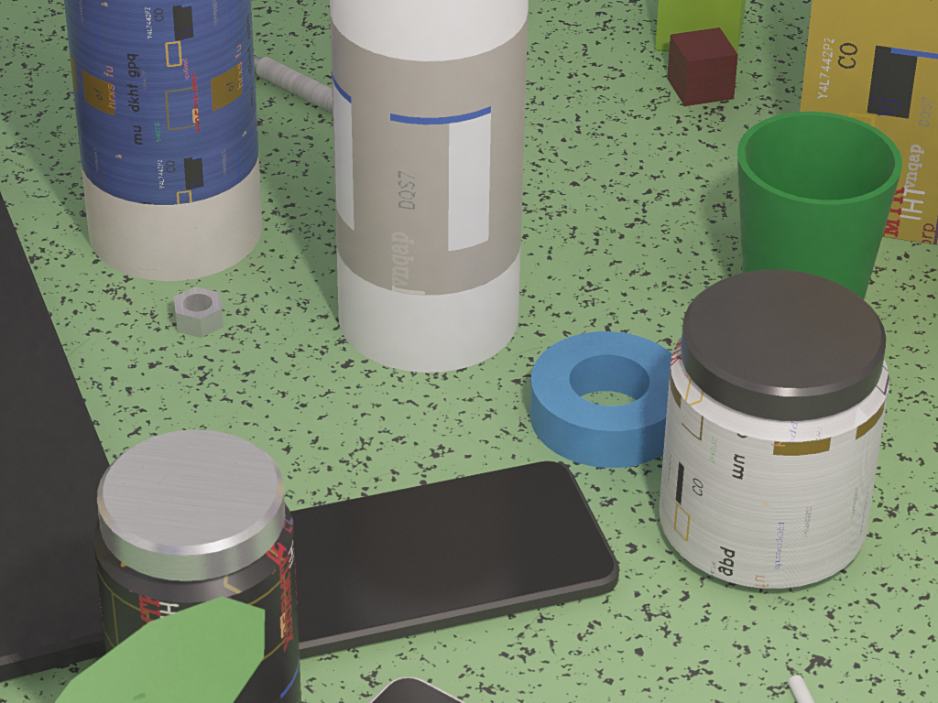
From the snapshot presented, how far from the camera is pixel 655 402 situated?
983 mm

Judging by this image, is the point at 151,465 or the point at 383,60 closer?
the point at 151,465

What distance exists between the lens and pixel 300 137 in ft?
3.798

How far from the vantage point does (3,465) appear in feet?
3.150

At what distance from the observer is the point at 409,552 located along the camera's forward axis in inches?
36.63

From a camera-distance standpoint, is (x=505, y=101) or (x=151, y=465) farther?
(x=505, y=101)

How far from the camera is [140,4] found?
3.233ft

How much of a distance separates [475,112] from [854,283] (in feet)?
0.574

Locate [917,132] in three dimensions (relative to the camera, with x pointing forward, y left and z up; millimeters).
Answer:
(1064, -191, 93)

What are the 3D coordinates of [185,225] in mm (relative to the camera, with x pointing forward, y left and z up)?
(1055, 119, 53)

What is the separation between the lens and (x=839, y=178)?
3.384 feet

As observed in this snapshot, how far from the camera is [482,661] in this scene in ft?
2.948

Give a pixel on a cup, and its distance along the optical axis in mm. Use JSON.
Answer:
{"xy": [815, 172], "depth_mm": 1033}

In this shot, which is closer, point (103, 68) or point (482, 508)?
point (482, 508)

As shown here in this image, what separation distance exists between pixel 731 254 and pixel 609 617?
23.2 cm

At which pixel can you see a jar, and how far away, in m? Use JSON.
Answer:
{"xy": [200, 545], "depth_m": 0.772}

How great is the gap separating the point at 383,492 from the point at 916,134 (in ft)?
0.946

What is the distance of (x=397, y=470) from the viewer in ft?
3.209

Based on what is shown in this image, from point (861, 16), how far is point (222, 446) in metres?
0.374
